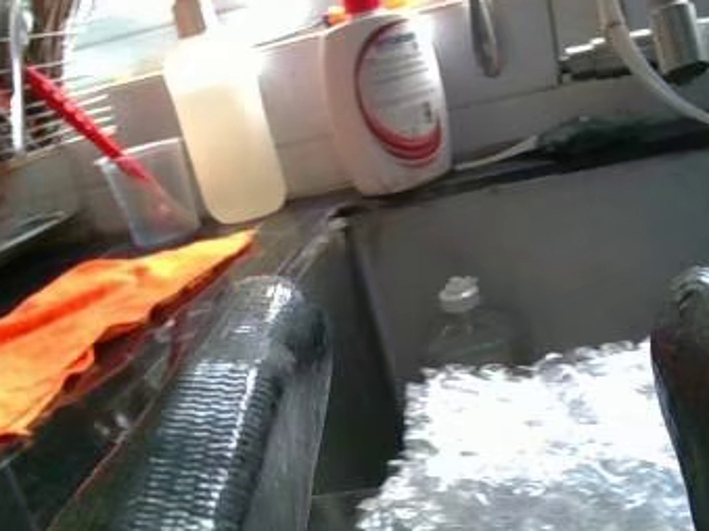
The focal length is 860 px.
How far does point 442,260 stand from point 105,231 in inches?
12.03

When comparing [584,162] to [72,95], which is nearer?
[584,162]

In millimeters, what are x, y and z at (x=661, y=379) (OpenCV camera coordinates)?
(38, 14, 99)

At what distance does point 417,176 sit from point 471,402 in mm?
436

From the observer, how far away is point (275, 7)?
757 mm

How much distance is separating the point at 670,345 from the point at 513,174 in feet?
1.786

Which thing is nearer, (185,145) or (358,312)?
(358,312)

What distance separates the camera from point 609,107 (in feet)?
2.070

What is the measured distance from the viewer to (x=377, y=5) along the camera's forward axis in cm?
63.1

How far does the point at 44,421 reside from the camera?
1.224 feet

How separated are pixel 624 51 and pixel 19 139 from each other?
41.7 cm

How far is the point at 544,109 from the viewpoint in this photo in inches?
25.98

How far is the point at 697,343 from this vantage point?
85 millimetres

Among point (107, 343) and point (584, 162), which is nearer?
point (107, 343)

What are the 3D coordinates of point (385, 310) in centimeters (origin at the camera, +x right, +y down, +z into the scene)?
(2.5, 3.5, 66.4)

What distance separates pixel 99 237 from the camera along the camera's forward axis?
0.751m

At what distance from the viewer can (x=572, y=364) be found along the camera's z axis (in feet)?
0.711
